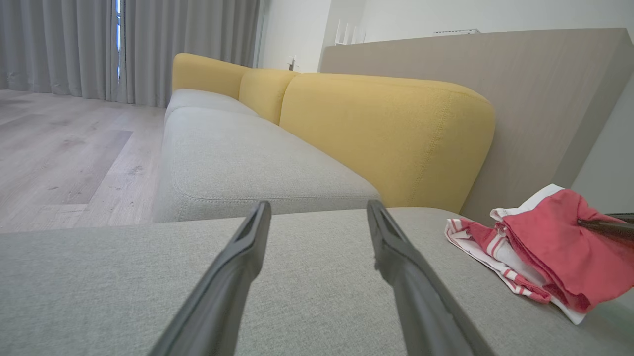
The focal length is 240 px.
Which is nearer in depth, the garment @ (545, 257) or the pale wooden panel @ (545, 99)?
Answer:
The garment.
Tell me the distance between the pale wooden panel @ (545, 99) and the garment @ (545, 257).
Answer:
631 mm.
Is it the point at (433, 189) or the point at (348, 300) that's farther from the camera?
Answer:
The point at (433, 189).
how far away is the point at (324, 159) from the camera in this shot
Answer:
803 mm.
